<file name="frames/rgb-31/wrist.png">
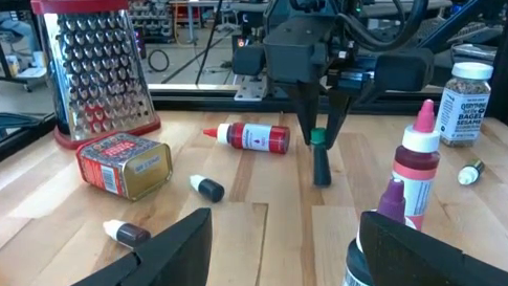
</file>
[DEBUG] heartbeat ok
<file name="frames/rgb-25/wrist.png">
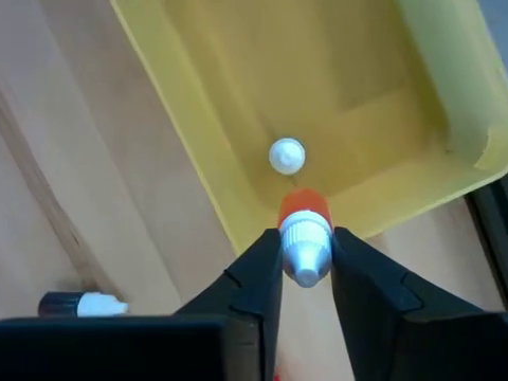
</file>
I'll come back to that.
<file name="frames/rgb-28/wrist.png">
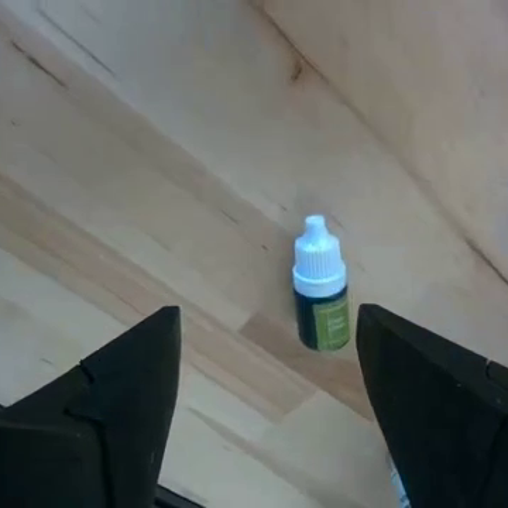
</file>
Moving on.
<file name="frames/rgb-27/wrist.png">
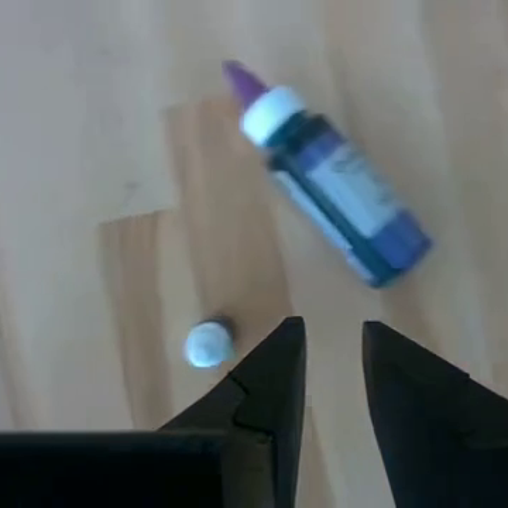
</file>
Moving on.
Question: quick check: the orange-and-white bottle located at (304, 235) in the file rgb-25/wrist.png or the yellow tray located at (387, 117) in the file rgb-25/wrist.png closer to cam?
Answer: The nearer one is the orange-and-white bottle.

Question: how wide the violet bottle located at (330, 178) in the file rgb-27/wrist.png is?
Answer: The violet bottle located at (330, 178) in the file rgb-27/wrist.png: about 3.5 centimeters.

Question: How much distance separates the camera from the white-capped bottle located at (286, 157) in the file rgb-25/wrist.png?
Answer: The white-capped bottle located at (286, 157) in the file rgb-25/wrist.png sits about 19.0 centimeters away.

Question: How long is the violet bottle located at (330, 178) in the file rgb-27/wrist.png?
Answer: Estimated 12.7 centimeters.

